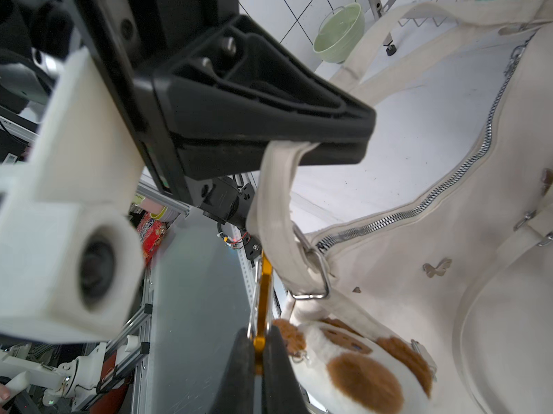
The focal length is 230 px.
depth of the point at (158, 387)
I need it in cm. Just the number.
54.9
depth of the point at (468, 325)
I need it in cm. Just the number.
24.2
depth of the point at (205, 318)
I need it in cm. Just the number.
53.2
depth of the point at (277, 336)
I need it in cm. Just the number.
8.6
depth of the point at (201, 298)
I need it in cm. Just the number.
57.4
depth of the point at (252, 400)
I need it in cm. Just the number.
6.1
